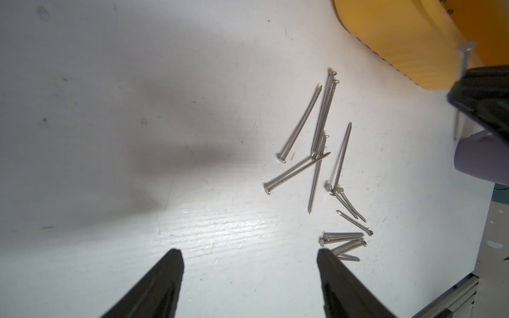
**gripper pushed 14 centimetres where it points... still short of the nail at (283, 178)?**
no

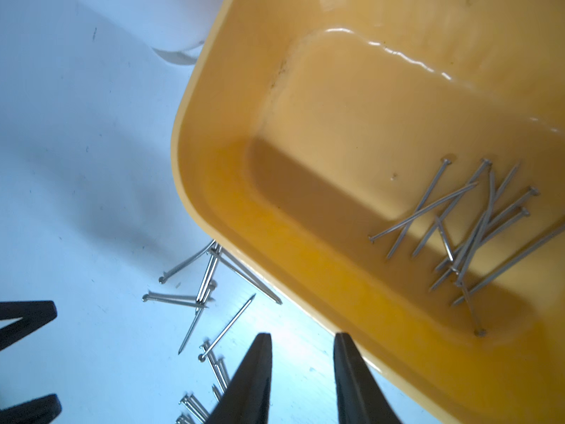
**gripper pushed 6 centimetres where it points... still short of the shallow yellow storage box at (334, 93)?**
yes

